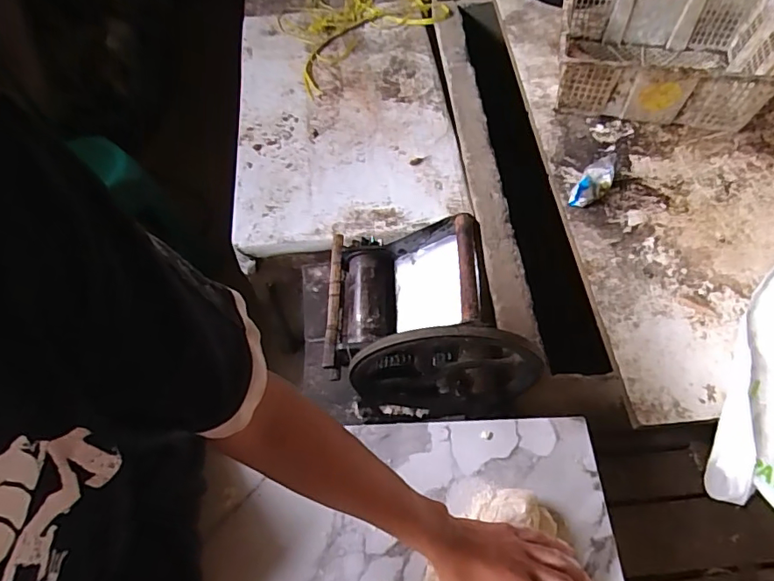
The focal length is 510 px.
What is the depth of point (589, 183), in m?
1.06
